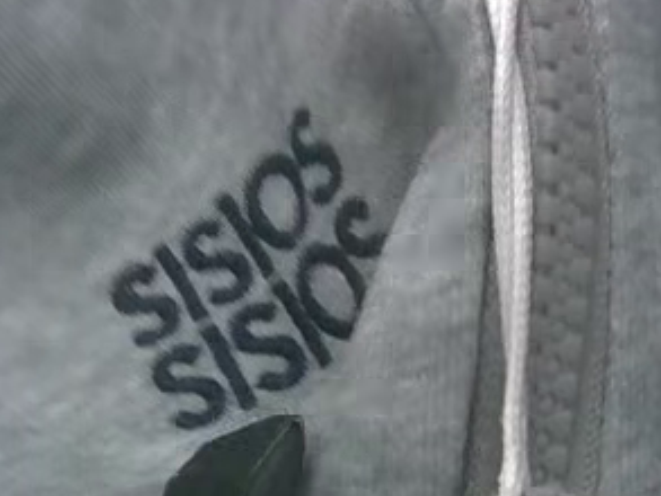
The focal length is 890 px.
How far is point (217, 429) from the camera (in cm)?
10.8
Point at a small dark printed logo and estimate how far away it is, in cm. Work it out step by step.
Location: (240, 305)
Edge pixels: (153, 382), (357, 197)
Apparent size = sqrt((357 - 153)^2 + (382 - 197)^2) = 275 px
Actual size: about 3.4 cm
Depth = focal length * actual size / apparent size = 890 * 3.4 / 275 = 11.0 cm
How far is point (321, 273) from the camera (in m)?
0.11
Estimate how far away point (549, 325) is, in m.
0.09
